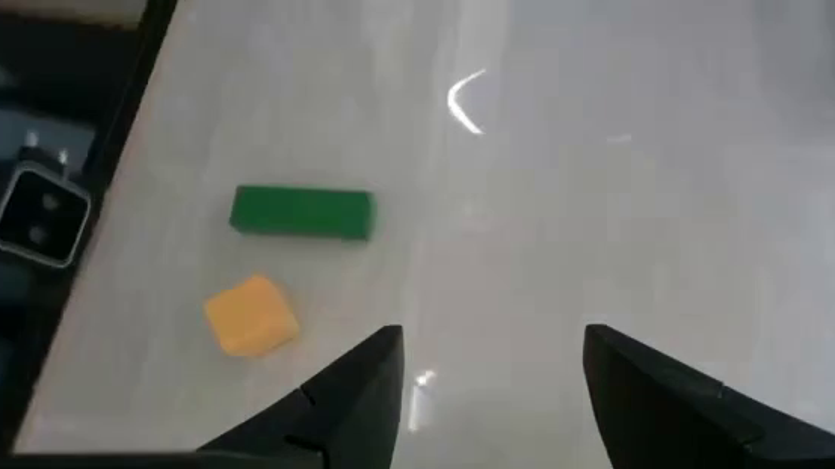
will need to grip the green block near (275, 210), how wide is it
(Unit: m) Looks like 0.025 m.
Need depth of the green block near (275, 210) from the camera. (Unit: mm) Maybe 260 mm.
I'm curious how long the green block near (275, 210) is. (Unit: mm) About 75 mm, I think.
